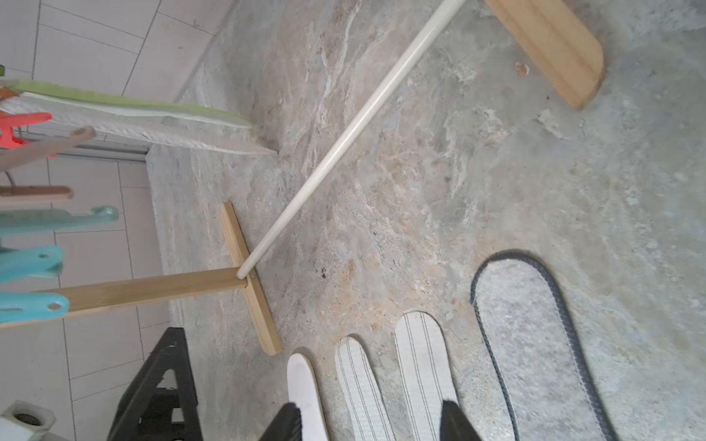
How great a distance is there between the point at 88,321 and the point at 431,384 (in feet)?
2.409

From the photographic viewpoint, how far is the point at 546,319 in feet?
0.730

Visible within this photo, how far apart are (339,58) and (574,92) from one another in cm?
23.2

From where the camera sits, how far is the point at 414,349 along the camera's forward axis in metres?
0.299

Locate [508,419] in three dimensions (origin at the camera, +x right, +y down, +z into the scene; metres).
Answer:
(0.118, 0.140, 0.245)

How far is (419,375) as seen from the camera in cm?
29.5

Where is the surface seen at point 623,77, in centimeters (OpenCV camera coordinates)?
(16.2, -7.9, 19.4)

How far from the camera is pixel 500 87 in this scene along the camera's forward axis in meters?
0.241

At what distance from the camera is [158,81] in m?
0.643

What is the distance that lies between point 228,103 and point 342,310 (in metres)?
0.353

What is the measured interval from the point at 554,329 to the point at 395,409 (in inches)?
6.70

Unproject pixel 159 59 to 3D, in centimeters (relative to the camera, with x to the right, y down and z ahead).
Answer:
(-33.6, -26.1, 59.7)

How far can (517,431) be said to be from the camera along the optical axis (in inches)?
9.35

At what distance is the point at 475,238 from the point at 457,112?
95 mm

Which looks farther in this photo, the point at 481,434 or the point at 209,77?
the point at 209,77

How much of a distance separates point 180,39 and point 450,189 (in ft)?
1.758

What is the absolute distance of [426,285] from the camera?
0.950 ft

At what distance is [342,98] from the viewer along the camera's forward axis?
13.95 inches

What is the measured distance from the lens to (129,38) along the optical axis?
544 millimetres

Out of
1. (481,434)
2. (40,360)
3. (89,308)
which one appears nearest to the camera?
(481,434)

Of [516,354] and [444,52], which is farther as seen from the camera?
[444,52]

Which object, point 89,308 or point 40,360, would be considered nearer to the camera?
point 89,308

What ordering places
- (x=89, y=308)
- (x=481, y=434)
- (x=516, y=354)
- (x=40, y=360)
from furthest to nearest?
(x=40, y=360)
(x=89, y=308)
(x=481, y=434)
(x=516, y=354)
